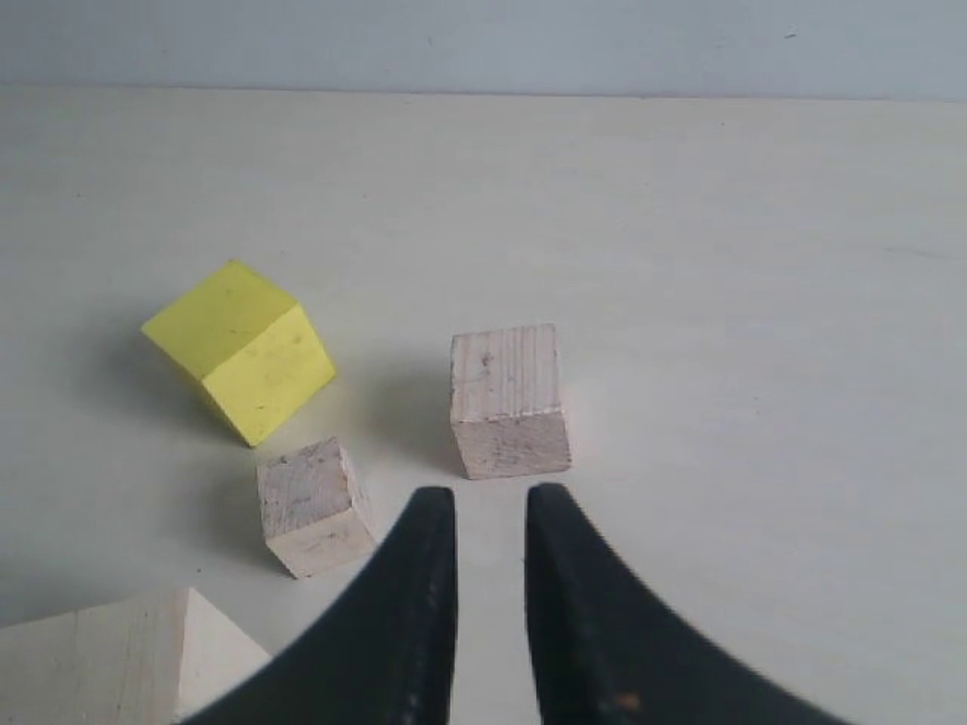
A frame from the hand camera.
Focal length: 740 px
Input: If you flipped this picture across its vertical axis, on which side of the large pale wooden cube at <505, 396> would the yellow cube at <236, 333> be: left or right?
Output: right
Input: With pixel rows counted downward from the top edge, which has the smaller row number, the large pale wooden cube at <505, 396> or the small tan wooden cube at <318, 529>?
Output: the large pale wooden cube
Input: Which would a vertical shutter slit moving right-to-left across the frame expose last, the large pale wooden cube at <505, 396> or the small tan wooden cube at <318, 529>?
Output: the small tan wooden cube
